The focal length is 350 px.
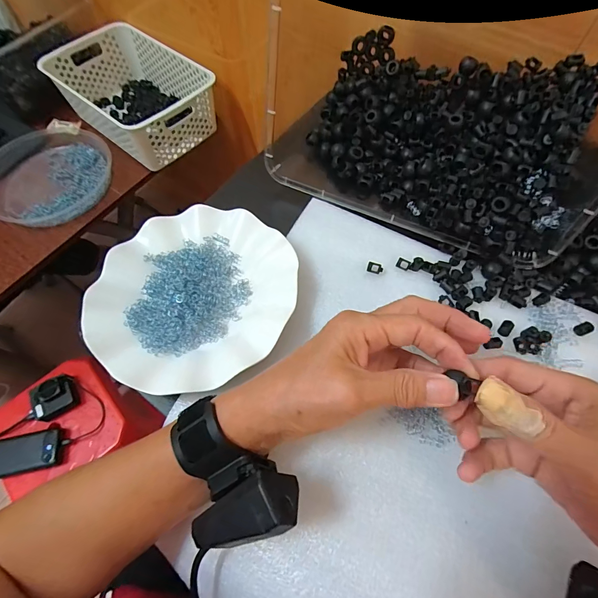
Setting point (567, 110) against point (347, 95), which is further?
point (347, 95)

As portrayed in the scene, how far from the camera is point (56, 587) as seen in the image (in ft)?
0.76

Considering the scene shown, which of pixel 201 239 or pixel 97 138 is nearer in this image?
pixel 201 239

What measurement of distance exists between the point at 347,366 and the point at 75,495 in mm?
207

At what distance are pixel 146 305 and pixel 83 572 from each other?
0.20 m

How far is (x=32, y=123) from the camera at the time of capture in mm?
753

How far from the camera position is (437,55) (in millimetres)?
403

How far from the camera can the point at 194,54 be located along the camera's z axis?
0.68m

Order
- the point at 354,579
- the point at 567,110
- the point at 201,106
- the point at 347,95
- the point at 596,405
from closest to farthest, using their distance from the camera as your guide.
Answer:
the point at 596,405 → the point at 354,579 → the point at 567,110 → the point at 347,95 → the point at 201,106

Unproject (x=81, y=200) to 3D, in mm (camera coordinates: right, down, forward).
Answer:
(-403, -183, 645)

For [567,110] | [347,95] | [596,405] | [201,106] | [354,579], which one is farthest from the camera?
[201,106]

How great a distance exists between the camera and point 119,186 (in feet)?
2.28

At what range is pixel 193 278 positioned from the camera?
319 mm

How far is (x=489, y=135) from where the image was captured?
342 millimetres

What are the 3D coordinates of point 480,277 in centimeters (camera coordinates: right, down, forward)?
(17.2, -2.0, 32.9)

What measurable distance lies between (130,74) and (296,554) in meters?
0.97

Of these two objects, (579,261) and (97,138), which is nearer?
(579,261)

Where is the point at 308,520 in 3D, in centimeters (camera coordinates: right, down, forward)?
(0.7, 15.6, 24.4)

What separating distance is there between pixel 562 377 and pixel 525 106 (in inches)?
10.68

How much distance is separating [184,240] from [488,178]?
29.5 cm

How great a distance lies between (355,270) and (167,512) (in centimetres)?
24.7

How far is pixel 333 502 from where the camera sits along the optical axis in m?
0.25

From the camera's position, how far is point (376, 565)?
0.23m
